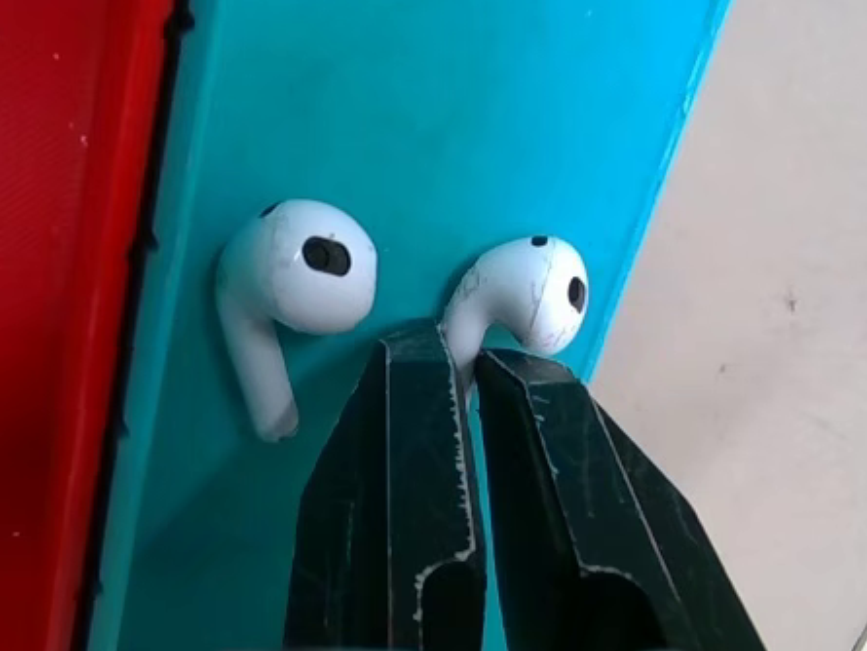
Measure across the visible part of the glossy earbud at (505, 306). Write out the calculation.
True size ≈ 1.9 cm
Endpoints: (440, 326), (587, 281)
Size in pixels = √((587 - 440)² + (326 - 281)²) = 154 px
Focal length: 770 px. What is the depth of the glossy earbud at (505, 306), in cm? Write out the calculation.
Depth = focal length · true size / size in pixels = 770 · 1.9 / 154 = 9.5 cm
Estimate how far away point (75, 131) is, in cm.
8.1
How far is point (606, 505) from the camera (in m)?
0.066
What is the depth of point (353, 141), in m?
0.088
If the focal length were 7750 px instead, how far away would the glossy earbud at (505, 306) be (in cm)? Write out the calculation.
Depth = focal length · true size / size in pixels = 7750 · 1.9 / 154 = 95.6 cm
